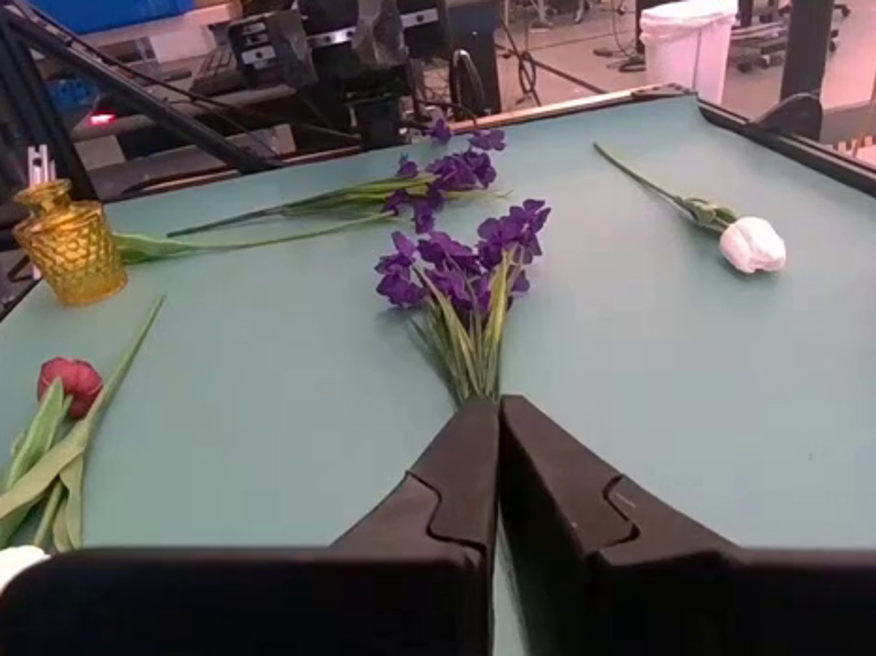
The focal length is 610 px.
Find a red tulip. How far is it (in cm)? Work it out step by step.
Position in the image: (76, 373)
Endpoints: (42, 368), (94, 399)
Apparent size = √((94 − 42)² + (399 − 368)²) = 61 px
Real size ≈ 3.6 cm
Depth = focal length × real size ÷ apparent size = 610 × 3.6 ÷ 61 = 36.0 cm
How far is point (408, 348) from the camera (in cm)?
39.6
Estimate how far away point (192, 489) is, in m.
0.32
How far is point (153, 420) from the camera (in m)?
0.37
